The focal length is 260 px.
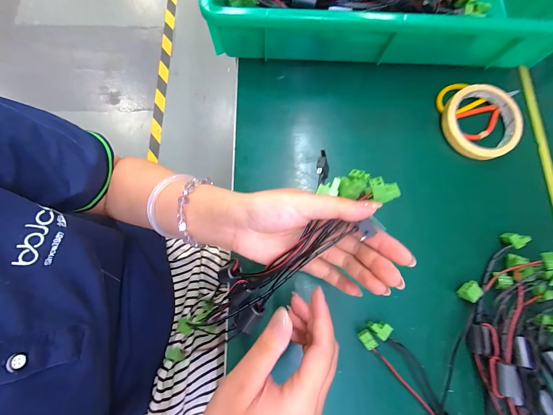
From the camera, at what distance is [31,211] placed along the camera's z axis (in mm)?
182

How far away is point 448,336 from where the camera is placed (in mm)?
277

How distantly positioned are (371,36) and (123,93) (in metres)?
1.359

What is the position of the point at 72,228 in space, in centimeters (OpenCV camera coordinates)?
(-17.0, 1.8, 21.5)

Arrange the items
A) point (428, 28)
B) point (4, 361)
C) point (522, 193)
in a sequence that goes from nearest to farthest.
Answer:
point (4, 361) → point (428, 28) → point (522, 193)

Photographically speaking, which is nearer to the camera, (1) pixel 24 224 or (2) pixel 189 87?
(1) pixel 24 224

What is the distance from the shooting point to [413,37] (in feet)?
0.979

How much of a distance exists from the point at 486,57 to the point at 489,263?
26.7 cm

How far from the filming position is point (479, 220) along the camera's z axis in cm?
30.6

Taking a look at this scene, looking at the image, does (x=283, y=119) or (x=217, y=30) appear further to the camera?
(x=283, y=119)

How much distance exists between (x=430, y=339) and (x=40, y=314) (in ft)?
1.161

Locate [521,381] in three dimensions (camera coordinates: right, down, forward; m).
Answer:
(0.244, 0.173, 0.257)

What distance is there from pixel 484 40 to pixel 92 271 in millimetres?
501

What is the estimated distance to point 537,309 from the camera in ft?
0.918

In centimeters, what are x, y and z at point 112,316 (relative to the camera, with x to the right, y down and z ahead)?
(-17.9, 11.9, 28.2)

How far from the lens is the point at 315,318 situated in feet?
0.604

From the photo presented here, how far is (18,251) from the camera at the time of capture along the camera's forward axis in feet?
0.599

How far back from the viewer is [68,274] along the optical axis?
0.216 meters

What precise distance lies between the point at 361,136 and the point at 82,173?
29.9 cm

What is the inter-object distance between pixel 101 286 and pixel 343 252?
0.240 metres

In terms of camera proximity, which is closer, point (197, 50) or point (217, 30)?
point (217, 30)

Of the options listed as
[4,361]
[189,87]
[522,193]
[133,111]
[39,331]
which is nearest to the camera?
[4,361]

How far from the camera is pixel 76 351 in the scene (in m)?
0.210
